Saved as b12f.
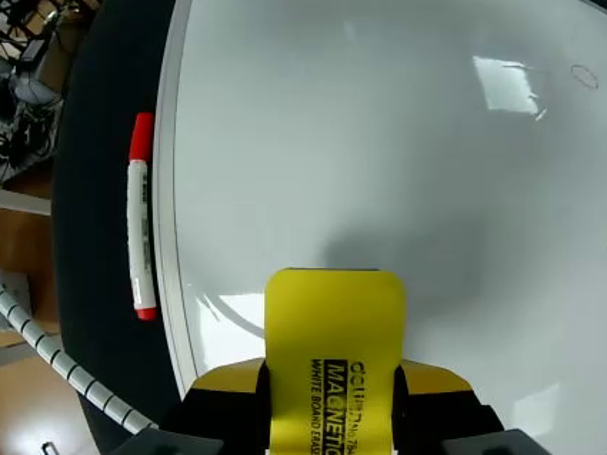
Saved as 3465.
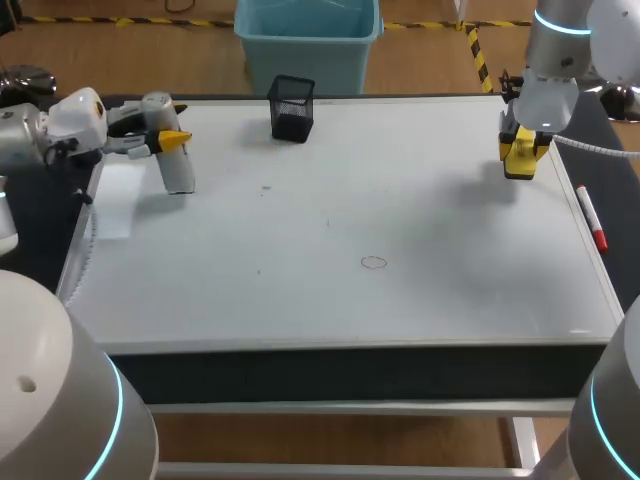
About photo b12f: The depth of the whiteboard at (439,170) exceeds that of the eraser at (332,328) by 3.1 in.
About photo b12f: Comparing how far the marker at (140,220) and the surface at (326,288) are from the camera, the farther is the marker at (140,220).
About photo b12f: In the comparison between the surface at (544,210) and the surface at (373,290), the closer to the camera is the surface at (373,290).
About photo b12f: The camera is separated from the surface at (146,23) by 8.2 in.
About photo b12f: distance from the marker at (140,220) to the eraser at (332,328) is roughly 6.1 in
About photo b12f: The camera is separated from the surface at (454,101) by 6.8 in.
